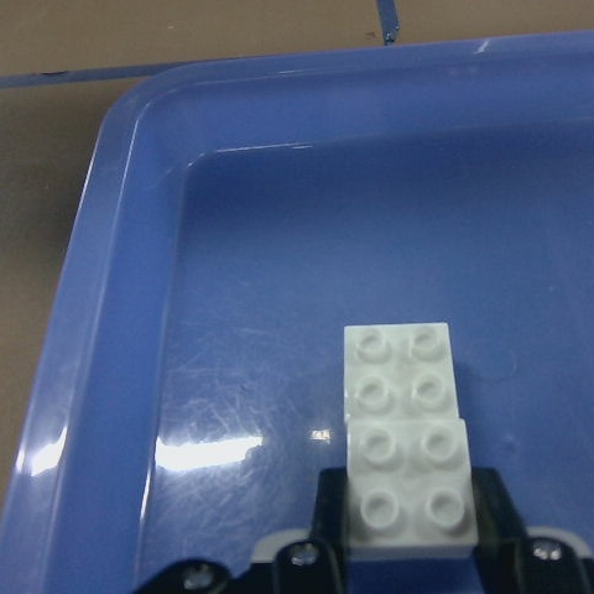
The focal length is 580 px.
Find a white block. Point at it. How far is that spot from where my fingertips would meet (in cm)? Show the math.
Where the fingertips would meet: pixel (408, 504), depth ≈ 16.0 cm
White block: pixel (397, 364), depth ≈ 17.0 cm
Ahead = object depth - fingertip depth = 17.0 - 16.0 = 1.0 cm
Right of the fingertips ≈ -0.2 cm
Down from the fingertips ≈ -3.8 cm
Total distance = √(ahead² + right² + down²) = √(1.0² + (-0.2)² + (-3.8)²) = 3.9 cm
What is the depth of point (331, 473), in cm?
15.4
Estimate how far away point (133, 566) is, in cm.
15.8
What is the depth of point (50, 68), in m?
0.301
